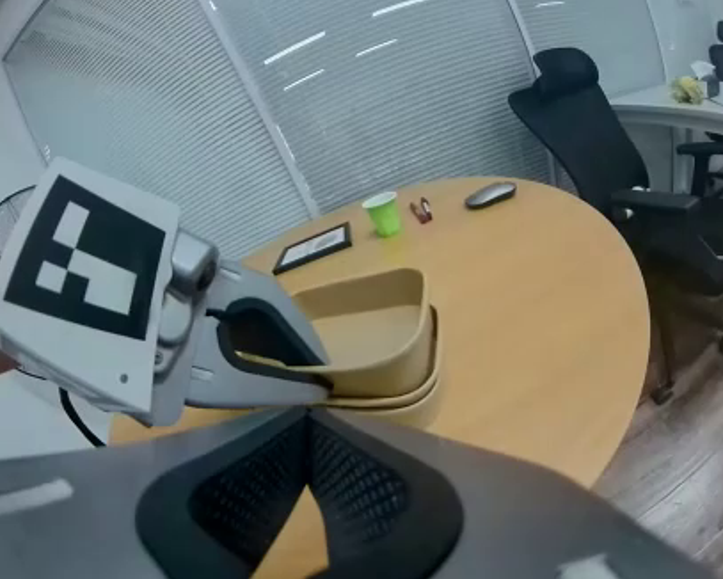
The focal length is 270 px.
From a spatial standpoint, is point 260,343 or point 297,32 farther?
point 297,32

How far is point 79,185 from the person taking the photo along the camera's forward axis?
6.1 centimetres

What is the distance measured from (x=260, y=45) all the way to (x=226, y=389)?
44.80 inches

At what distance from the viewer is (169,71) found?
67.7cm

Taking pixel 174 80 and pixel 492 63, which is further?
pixel 492 63

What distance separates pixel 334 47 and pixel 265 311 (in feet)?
3.502

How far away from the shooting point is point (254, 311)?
0.159 m

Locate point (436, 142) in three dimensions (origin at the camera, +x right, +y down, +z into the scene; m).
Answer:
(0.309, -0.568, 0.982)

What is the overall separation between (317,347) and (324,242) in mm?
502

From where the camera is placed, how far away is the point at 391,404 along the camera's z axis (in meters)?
0.183

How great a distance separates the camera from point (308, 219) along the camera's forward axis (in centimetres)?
105.8

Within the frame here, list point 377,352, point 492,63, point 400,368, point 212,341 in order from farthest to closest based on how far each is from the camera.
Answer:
point 492,63, point 377,352, point 400,368, point 212,341

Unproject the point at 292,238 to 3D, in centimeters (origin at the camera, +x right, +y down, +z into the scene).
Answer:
(-21.7, -16.1, 81.9)

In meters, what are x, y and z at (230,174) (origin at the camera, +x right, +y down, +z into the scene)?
(-0.507, -0.457, 0.920)

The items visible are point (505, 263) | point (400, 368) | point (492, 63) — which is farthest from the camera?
point (492, 63)

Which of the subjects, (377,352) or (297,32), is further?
(297,32)

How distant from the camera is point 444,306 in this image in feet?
1.080

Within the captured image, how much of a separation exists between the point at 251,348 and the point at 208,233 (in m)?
1.044

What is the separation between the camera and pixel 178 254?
0.334 ft

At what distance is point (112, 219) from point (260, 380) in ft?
0.374

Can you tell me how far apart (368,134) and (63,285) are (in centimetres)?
106.6

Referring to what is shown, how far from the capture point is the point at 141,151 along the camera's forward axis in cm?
79.6

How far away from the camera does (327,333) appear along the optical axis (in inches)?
10.83
